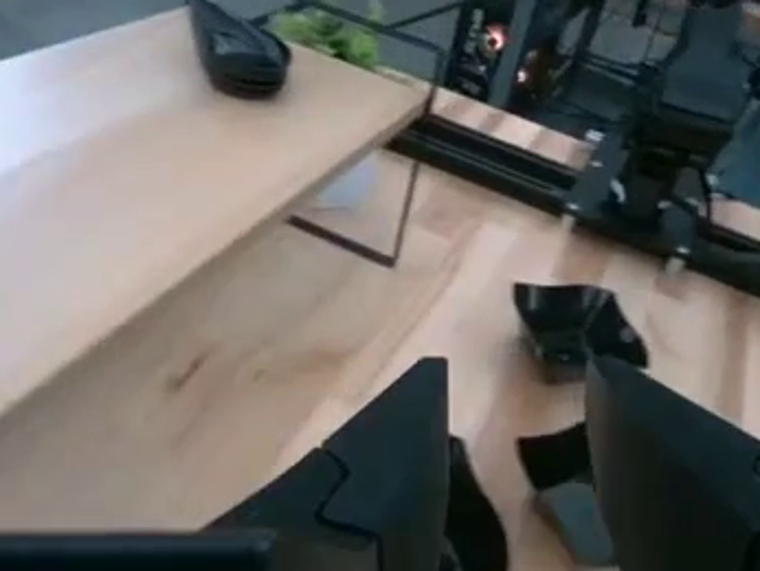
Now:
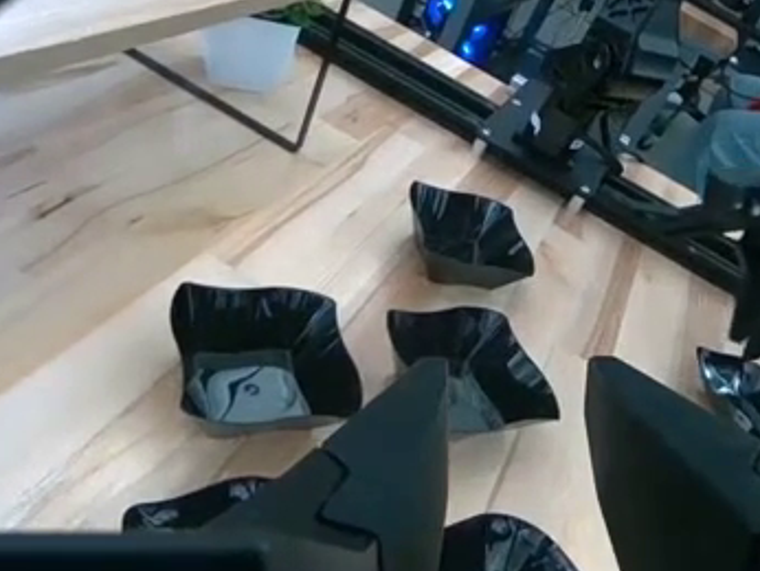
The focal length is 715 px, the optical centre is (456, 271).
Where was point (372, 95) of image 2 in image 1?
[453, 184]
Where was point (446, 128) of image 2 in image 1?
[532, 205]
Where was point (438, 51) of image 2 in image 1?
[507, 118]
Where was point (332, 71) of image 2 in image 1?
[418, 173]
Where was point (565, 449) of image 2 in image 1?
hidden
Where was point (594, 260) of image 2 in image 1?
[703, 323]
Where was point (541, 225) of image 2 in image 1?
[643, 296]
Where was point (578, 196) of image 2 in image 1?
[676, 257]
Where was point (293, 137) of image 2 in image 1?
[388, 250]
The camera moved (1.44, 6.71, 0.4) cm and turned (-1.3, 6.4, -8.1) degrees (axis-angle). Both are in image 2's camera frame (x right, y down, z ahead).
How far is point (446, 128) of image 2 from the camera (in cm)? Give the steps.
Match in image 1: (532, 205)
Lens distortion: small
With the camera's turn undone = (532, 205) rotated by (1.3, -6.4, 8.1) degrees = (462, 195)
Shift in y = 195 - 128 = 67 px
Pixels from centre = 195 - 271 = -76 px
Depth = (focal length * move down - pixels from centre * move ahead) / shift = (715 * 6.71 - (-76) * 0.4) / 67 = (4797.65 - (-30.4)) / 67 = 4828.05 / 67 = 72.1 cm
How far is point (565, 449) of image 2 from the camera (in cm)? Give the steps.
Match in image 1: hidden, so can't triangulate
Depth by eye ~ 44.0 cm
